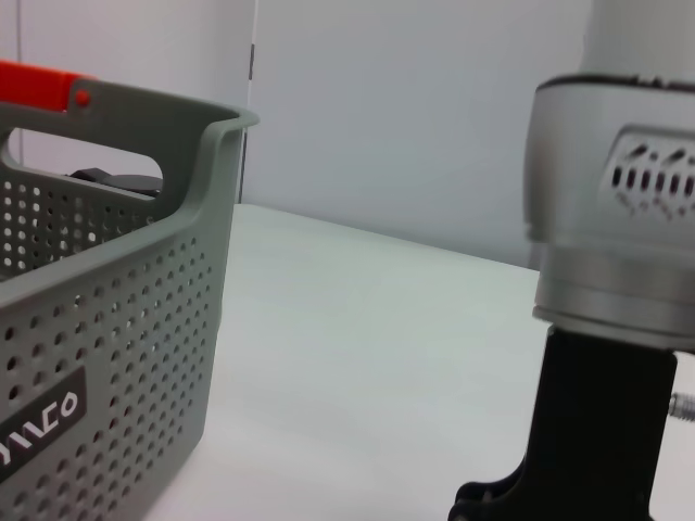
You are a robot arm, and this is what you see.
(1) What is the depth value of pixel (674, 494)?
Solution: 414 mm
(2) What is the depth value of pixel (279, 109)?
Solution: 867 mm
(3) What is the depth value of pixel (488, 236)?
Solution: 862 mm
